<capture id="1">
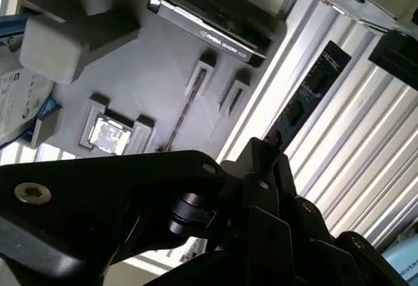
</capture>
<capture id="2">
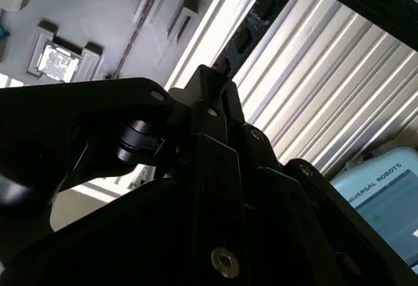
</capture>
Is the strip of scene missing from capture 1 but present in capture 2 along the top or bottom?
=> bottom
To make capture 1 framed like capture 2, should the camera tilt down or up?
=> down
